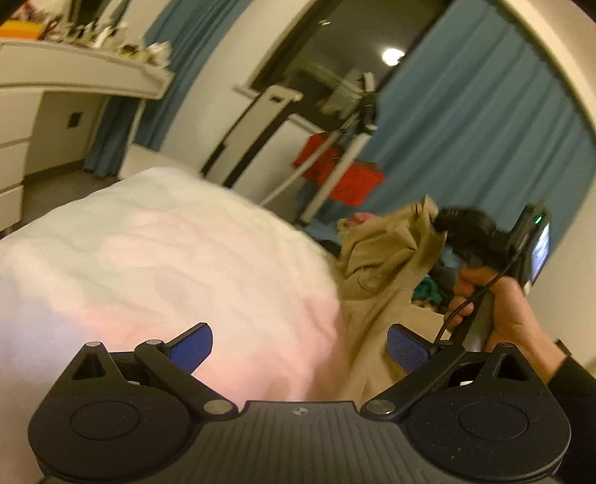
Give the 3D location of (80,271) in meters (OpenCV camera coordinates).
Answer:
(-0.178, 0.008, 0.171)

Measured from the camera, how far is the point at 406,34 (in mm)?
1186

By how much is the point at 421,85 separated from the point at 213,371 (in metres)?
1.55

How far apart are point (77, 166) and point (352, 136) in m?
1.56

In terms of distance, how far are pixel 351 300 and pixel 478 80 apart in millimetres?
1589

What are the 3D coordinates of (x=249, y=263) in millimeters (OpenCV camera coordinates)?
(-65, 3, 344)

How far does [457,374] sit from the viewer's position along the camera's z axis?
7.8 cm

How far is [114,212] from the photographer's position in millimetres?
258

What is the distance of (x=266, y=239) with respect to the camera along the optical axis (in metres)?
0.41

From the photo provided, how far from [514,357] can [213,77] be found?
168.1cm

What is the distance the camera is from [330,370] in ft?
0.93

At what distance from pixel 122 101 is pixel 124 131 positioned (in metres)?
0.18

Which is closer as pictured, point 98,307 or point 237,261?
point 98,307

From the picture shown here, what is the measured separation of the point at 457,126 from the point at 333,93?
2.435ft

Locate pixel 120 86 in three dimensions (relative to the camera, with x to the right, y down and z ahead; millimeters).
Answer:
(-741, -715, 783)

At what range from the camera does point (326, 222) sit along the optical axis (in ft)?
4.67

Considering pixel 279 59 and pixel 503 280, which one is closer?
pixel 503 280

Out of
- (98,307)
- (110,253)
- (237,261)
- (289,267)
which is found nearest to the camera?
(98,307)

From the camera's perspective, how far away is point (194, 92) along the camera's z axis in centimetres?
128.1

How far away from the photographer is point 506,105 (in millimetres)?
1122

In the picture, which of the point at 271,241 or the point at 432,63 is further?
the point at 432,63

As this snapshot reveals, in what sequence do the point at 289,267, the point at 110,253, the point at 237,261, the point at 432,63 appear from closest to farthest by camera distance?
the point at 110,253, the point at 237,261, the point at 289,267, the point at 432,63

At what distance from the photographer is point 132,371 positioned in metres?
0.08
